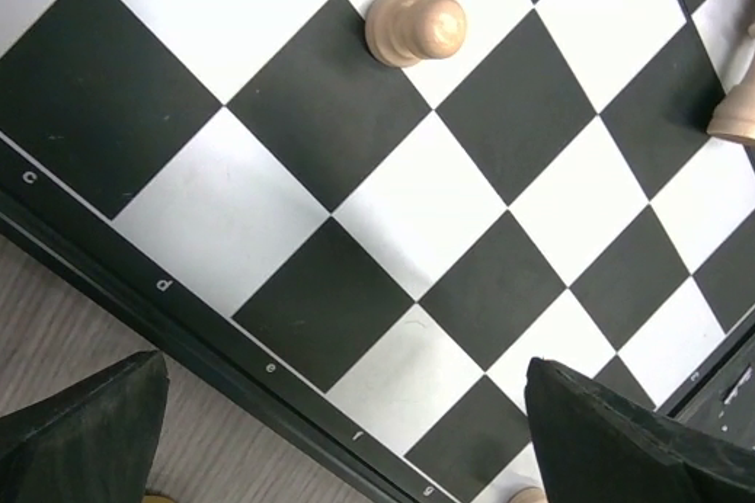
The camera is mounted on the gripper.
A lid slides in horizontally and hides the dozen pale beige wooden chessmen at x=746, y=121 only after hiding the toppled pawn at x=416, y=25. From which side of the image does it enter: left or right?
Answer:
left
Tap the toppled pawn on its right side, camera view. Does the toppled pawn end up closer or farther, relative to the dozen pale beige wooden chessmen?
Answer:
farther
